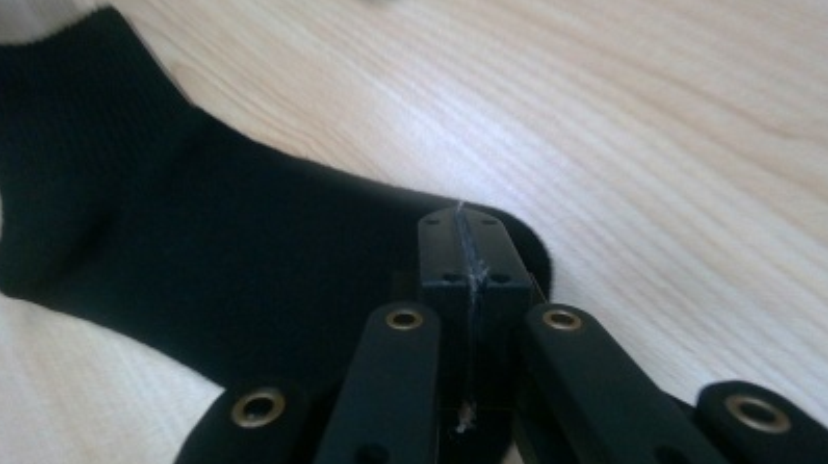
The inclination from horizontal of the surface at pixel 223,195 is 3 deg.
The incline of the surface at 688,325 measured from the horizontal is 0 deg.
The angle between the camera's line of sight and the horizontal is 64 deg.
